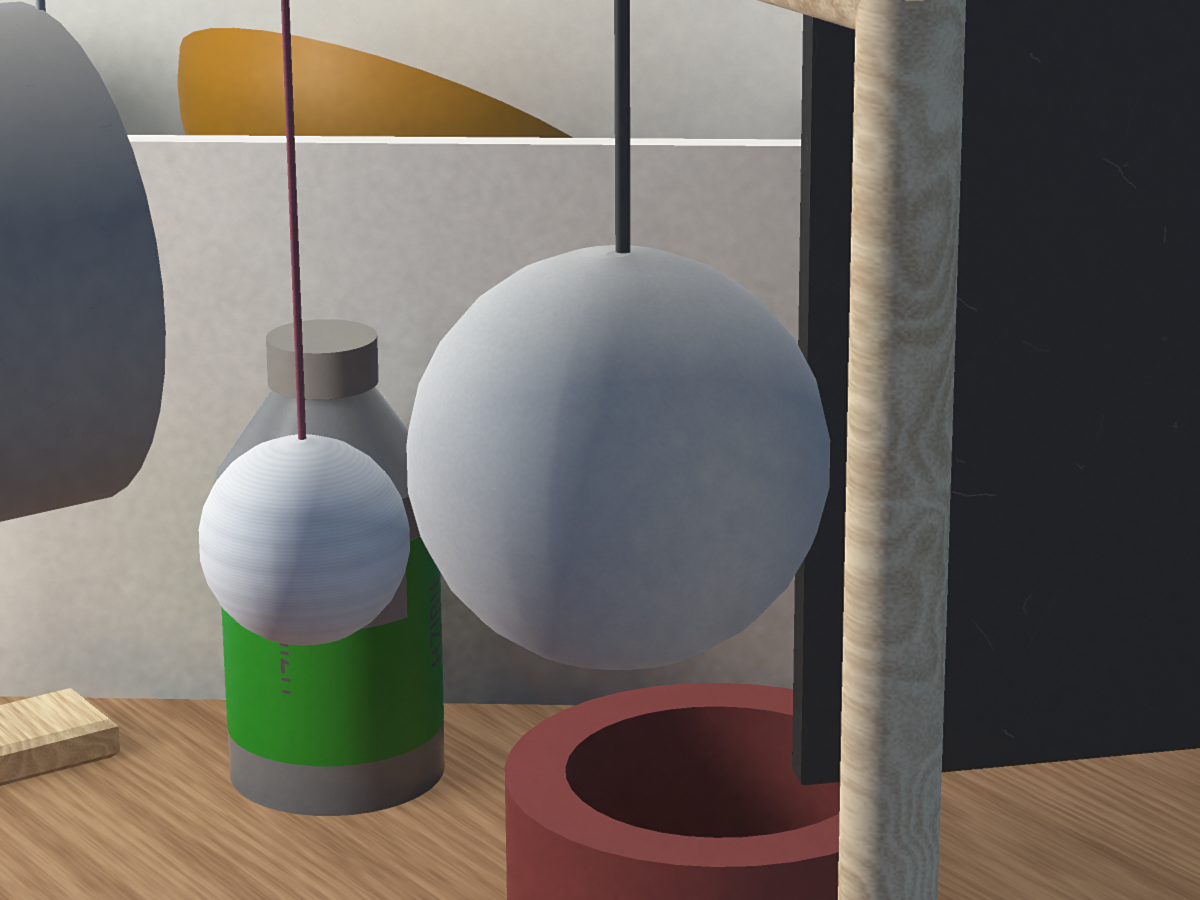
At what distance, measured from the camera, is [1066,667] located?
2.456 ft

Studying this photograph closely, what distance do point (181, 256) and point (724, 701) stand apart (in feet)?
0.68

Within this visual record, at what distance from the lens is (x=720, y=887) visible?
77.5 cm

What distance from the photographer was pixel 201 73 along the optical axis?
1039 millimetres

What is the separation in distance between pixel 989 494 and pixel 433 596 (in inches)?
8.82

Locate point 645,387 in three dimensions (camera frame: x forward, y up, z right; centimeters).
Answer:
(49.1, 0.9, 0.7)

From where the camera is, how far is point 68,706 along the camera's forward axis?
0.95 meters

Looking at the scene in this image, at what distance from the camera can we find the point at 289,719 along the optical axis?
900 mm

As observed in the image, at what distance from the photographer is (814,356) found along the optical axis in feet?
2.33

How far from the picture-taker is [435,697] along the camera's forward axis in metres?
0.92

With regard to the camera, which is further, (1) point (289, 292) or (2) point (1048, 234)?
(1) point (289, 292)

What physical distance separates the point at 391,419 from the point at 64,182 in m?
0.25

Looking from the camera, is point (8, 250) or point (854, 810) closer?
point (854, 810)

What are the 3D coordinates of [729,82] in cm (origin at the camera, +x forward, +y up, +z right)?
(116.9, 13.0, 4.6)

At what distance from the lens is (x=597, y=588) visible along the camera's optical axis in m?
0.49

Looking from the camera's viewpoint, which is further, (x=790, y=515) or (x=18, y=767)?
(x=18, y=767)

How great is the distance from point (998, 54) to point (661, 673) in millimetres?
320
